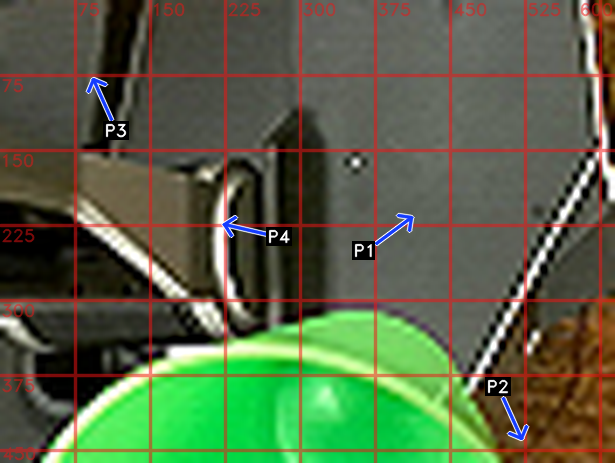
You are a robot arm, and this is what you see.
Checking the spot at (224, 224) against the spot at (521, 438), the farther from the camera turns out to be the spot at (521, 438).
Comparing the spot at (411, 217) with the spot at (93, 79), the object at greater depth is the spot at (93, 79).
